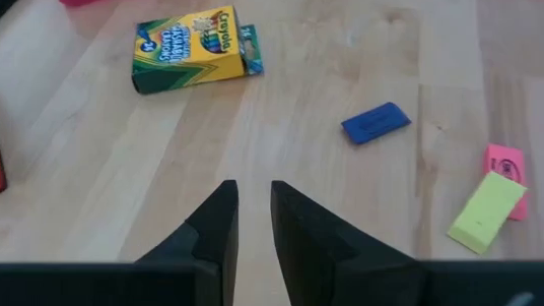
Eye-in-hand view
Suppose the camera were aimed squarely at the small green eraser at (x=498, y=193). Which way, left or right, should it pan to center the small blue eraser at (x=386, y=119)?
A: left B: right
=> A
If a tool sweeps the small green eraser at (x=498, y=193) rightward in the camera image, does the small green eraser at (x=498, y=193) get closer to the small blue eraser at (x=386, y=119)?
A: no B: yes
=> A
